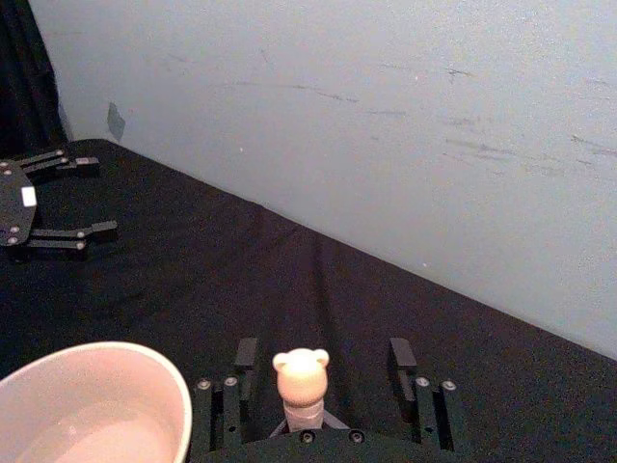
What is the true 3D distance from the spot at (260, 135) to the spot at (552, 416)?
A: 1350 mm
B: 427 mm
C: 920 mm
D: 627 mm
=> B
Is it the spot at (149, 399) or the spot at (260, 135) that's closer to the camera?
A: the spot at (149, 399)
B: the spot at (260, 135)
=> A
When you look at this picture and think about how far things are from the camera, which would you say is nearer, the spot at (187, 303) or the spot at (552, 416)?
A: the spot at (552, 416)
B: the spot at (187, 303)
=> A
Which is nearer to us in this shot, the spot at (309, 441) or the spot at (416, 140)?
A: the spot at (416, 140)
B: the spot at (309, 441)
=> B
